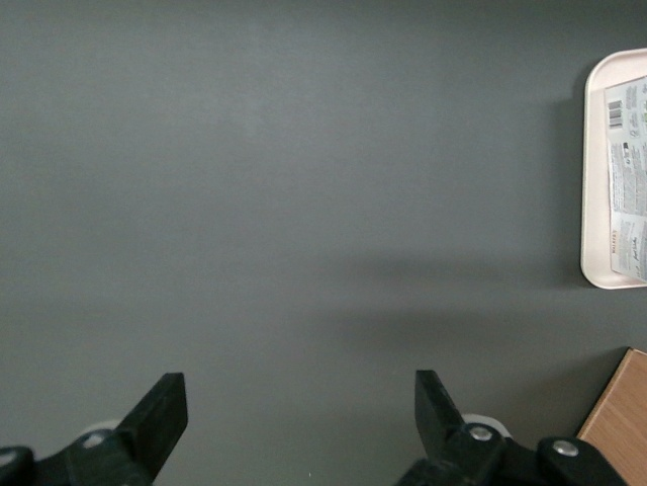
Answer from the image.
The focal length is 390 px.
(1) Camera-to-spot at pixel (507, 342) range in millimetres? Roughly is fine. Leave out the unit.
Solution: 494
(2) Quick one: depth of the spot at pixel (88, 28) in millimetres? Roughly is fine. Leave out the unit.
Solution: 442
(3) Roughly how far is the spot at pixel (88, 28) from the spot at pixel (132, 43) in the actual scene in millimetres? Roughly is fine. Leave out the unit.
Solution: 52
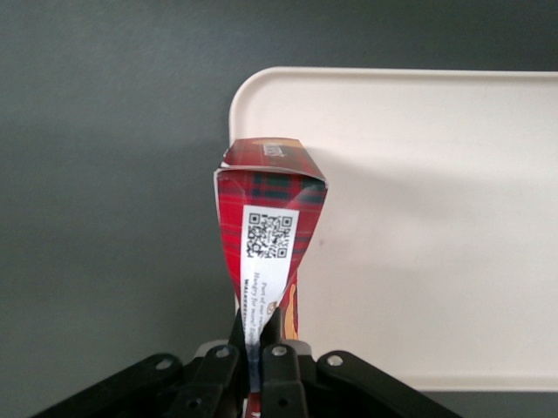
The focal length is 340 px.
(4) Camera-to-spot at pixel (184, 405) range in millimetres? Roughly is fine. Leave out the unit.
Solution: 84
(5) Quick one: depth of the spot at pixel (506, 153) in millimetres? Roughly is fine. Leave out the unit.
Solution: 252
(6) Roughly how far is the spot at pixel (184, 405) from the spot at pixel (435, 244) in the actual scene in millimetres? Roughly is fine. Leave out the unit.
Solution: 239
